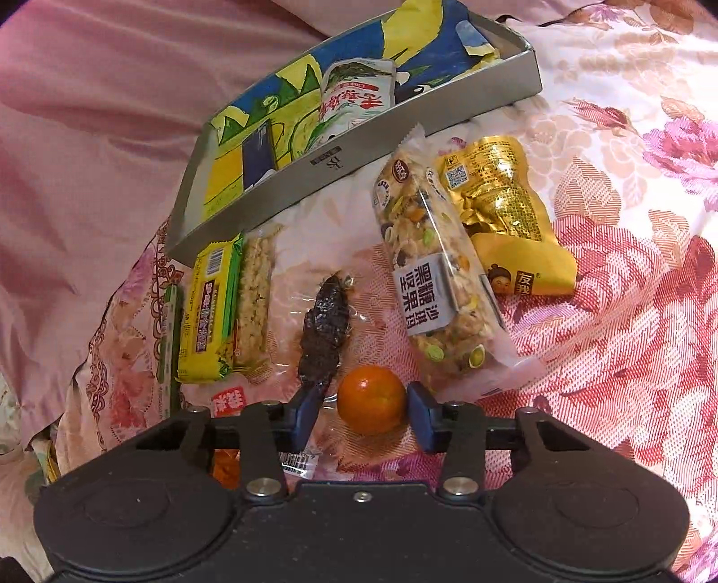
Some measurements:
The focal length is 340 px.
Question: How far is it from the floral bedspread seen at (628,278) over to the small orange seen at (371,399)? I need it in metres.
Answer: 0.13

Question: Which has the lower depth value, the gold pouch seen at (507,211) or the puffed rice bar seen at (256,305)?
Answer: gold pouch

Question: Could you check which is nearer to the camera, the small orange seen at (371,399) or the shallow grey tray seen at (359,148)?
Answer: small orange

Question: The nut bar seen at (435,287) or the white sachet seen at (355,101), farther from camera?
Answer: white sachet

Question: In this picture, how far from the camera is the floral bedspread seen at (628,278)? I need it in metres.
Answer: 0.12

